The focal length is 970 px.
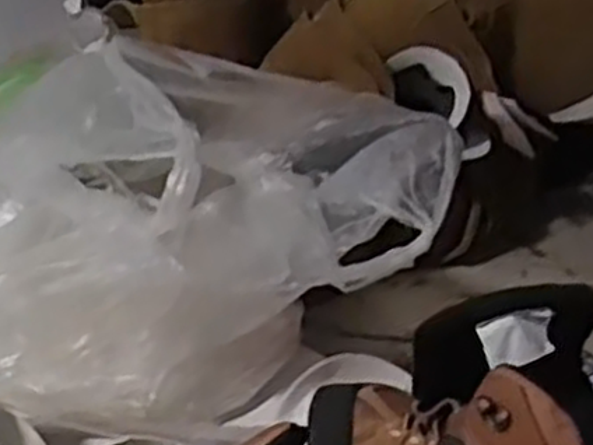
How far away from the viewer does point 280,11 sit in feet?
3.816

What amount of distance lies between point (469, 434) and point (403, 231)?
0.799ft

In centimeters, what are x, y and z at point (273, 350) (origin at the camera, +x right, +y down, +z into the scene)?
(-1.9, 10.1, 77.2)

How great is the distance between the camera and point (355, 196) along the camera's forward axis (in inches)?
28.87

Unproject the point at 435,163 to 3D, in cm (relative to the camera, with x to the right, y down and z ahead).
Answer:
(9.6, -4.1, 72.7)

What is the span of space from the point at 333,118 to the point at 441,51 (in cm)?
28.6

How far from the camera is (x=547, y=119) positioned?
1.146 m

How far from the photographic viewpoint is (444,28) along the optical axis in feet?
3.345

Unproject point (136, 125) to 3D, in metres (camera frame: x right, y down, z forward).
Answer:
(-0.126, -0.077, 0.766)

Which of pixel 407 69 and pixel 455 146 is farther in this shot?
pixel 407 69

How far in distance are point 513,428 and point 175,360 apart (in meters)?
0.301

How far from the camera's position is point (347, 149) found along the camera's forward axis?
2.593ft

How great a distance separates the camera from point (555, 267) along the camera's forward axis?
1.131 m

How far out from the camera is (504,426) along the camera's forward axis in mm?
469

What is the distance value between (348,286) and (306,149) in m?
0.136

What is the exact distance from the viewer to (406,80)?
3.459 ft

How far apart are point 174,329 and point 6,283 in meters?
0.126

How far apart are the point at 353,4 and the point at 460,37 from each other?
111 millimetres

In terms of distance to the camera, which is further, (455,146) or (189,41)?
(189,41)

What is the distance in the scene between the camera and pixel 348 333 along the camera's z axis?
966 millimetres
